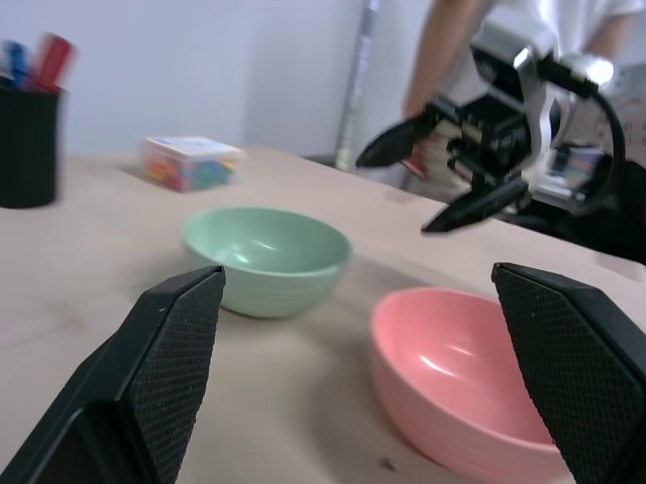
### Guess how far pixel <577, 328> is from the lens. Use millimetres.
70 mm.

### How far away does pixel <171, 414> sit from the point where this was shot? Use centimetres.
7 cm.

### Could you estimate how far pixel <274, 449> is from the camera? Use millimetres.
206 mm.

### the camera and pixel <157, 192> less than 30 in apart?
Yes.

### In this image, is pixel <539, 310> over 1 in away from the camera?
Yes.

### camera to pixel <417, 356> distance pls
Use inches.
11 in.

